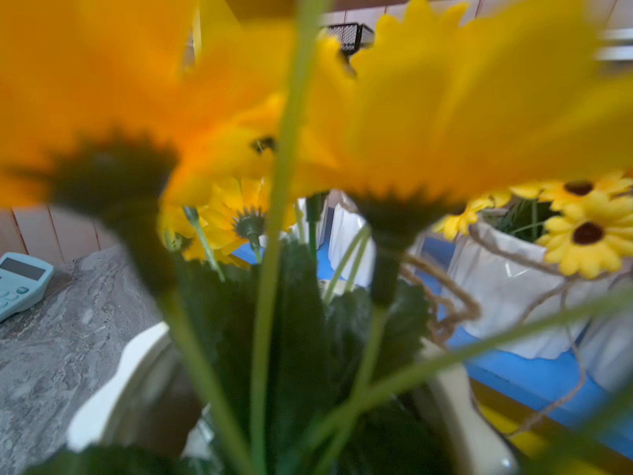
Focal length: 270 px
[request] I'd like to know how much farther point column 6, row 367 is than point column 592, row 202 from where the camera is. (Unit: millimetres) Leave out the unit.
[reply] 147
[request] Of the two, point column 32, row 343 and point column 24, row 442, which is closest to the camera?
[reply] point column 24, row 442
[request] Please tell me the depth of point column 94, row 317 as seen from the camera. (Unit: millimetres) Leave out the unit.
[reply] 377
[request] Please tell me the depth of point column 288, row 410 as seen from the camera. (Unit: millimetres) Leave out the unit.
[reply] 60
[request] Please tell me the depth of point column 256, row 415 as seen from the camera. (Unit: millimetres) Leave out the unit.
[reply] 58
